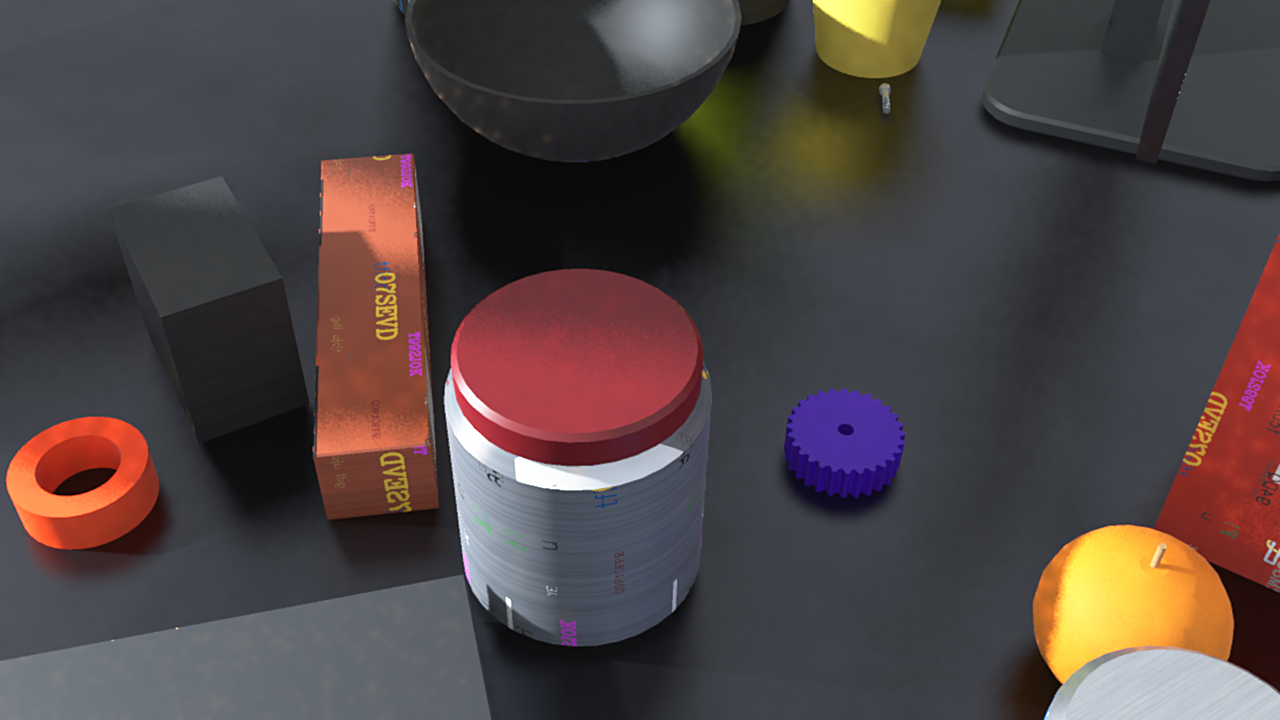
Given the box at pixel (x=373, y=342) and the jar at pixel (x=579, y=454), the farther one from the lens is the box.
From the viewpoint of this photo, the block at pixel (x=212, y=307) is 52.3 centimetres away.
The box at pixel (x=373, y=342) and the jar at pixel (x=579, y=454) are 16.3 centimetres apart.
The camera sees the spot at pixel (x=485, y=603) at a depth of 49.3 centimetres.
